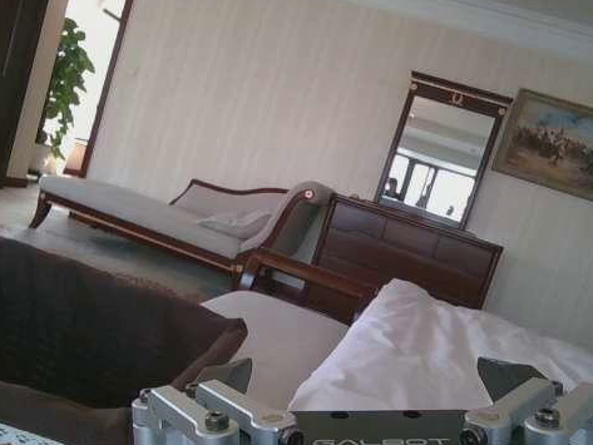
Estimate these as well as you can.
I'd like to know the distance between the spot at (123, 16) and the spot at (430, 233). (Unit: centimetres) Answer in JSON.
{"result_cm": 291.0}

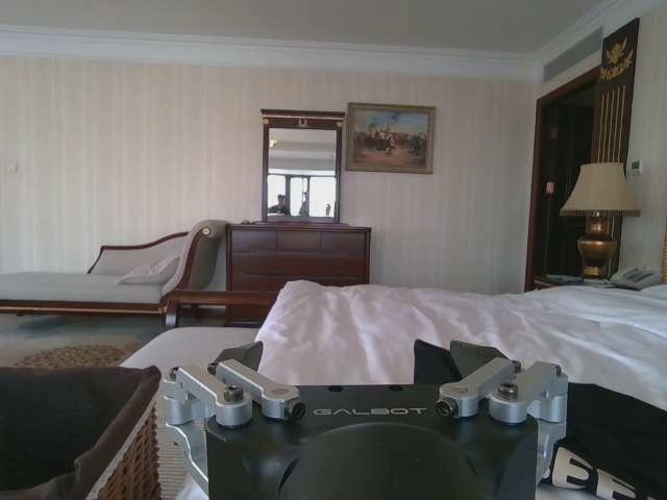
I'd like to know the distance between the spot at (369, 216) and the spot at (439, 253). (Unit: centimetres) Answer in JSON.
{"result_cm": 73.7}

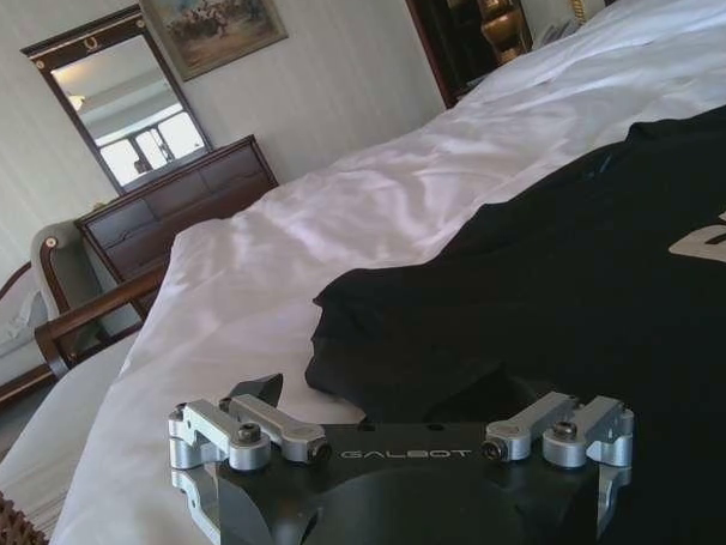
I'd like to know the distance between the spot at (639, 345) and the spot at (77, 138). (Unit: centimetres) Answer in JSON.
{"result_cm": 352.4}

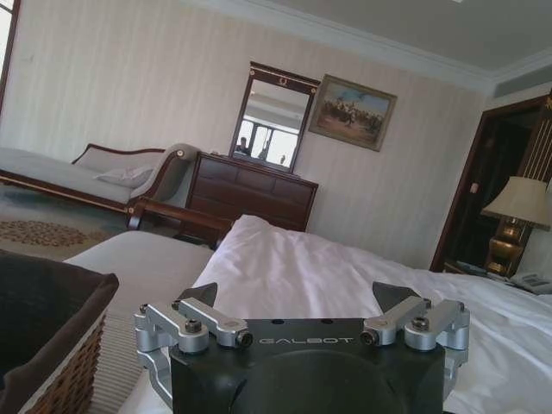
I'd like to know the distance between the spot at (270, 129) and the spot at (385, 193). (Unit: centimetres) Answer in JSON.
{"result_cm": 140.4}

